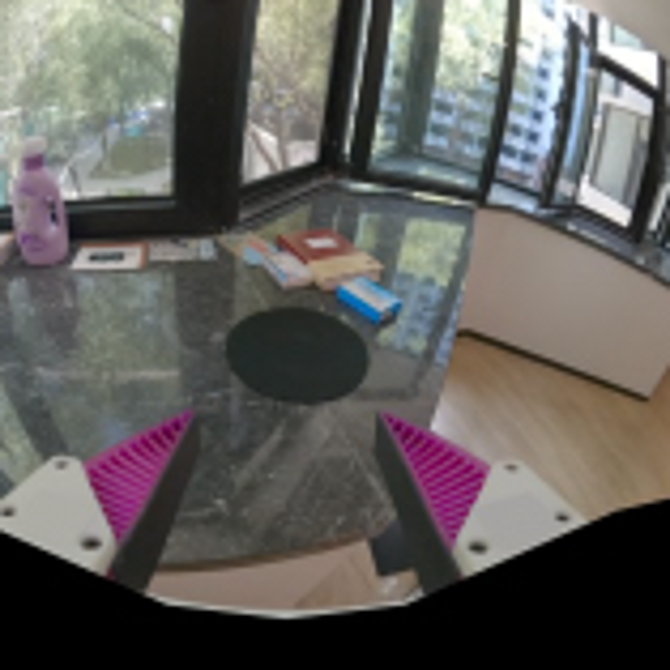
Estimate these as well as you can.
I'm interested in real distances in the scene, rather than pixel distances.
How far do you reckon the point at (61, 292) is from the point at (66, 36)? Roughly 56.5 cm.
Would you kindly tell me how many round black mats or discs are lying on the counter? There is one round black disc on the counter.
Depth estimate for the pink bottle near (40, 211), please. Approximately 53.8 cm.
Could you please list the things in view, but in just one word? Countertop
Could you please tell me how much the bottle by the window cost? I'm afraid I can't tell its price from the photo.
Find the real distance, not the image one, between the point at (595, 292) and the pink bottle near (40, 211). About 242.8 cm apart.
